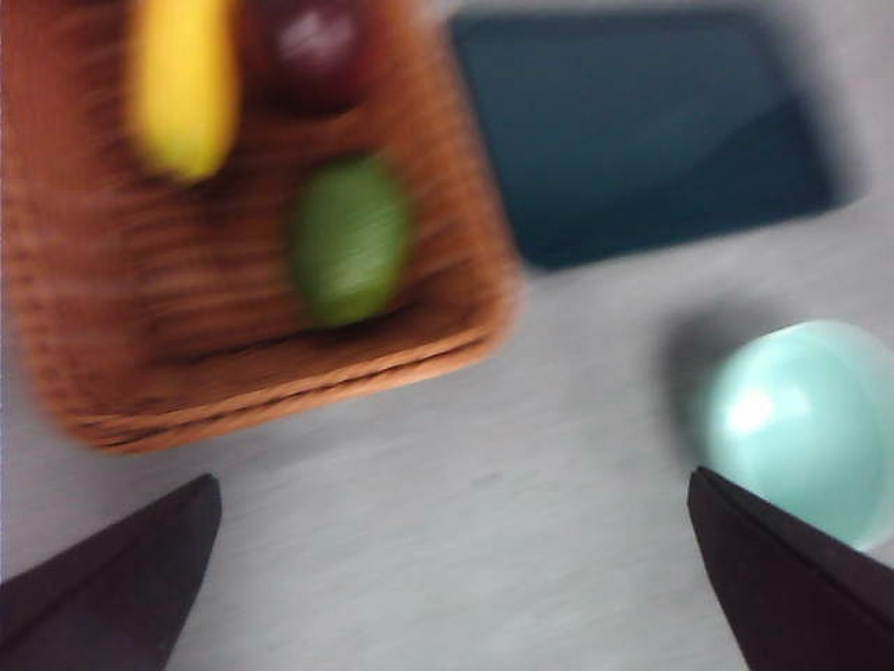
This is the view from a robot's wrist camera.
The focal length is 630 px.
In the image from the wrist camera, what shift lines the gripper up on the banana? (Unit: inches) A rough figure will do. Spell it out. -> five inches to the left, then three inches up
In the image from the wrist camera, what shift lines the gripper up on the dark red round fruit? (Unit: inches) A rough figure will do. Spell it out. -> three inches to the left, then four inches up
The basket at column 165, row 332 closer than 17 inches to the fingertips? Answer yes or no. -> yes
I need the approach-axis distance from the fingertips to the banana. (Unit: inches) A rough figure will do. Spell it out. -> eight inches
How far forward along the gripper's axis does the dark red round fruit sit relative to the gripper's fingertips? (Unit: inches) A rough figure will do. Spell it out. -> eight inches
